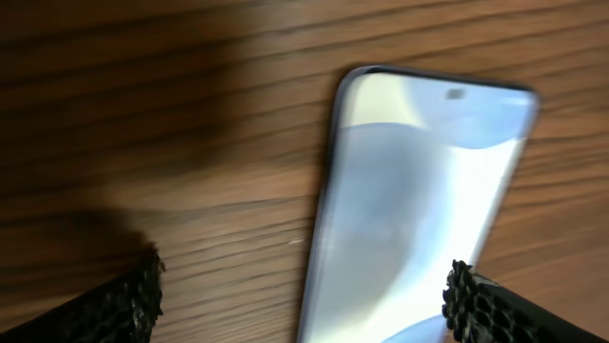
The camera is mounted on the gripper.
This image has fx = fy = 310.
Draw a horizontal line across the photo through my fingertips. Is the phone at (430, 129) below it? No.
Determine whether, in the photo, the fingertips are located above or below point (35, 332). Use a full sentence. The fingertips appear above point (35, 332) in the photo.
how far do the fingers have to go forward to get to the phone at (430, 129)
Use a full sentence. For the fingertips to be even with the phone at (430, 129), the arm must advance 2.7 cm.
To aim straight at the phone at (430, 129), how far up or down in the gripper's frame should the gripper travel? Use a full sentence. Seen from the wrist camera, the phone at (430, 129) sits off the gripper axis vertically, at 4.0 cm up.
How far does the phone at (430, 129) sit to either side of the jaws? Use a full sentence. The side-to-side move that centers the gripper on the phone at (430, 129) is 4.2 cm to the right.
